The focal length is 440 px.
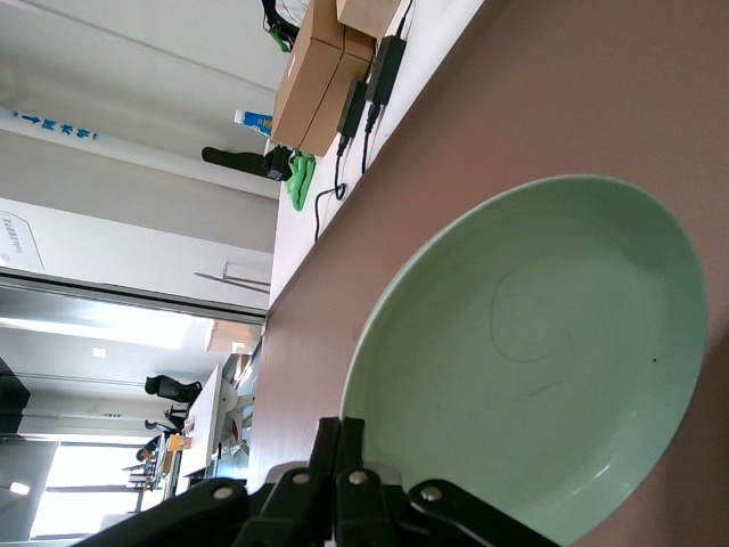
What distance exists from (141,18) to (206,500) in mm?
2561

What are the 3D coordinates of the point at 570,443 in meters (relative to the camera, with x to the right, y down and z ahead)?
(0.094, 0.077, 0.205)

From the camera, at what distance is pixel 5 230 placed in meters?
2.507

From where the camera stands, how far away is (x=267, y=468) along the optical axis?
38.14 inches

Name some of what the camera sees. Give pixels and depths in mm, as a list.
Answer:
- green plate [547,353]: 189 mm

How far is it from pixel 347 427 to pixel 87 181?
9.272ft

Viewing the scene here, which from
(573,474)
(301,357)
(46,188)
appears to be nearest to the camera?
(573,474)

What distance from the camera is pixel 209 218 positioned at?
264.1cm

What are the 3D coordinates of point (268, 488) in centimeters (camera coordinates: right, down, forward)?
(-2.7, 5.7, 12.0)

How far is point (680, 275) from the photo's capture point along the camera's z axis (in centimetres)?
17.8

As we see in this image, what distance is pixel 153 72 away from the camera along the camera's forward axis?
2.293 meters

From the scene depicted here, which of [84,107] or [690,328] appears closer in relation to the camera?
[690,328]

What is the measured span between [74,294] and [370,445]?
1210 millimetres

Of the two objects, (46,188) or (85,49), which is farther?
(46,188)

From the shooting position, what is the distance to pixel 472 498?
108mm

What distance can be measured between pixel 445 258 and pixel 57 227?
2.946 m

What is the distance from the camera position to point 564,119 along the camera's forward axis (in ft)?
1.148

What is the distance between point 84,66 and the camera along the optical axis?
2258mm
